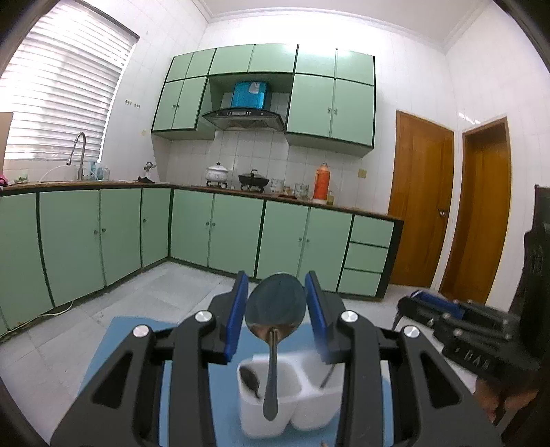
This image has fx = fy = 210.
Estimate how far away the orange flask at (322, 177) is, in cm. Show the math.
Actual size ≈ 35.0 cm
Endpoints: (319, 203), (324, 162)
Apparent size = √((324 - 319)² + (203 - 162)²) = 41 px
Depth = focal length × actual size / apparent size = 210 × 35.0 / 41 = 179.3 cm
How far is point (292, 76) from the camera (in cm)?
163.5
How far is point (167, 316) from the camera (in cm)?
112.4
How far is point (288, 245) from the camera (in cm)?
174.4
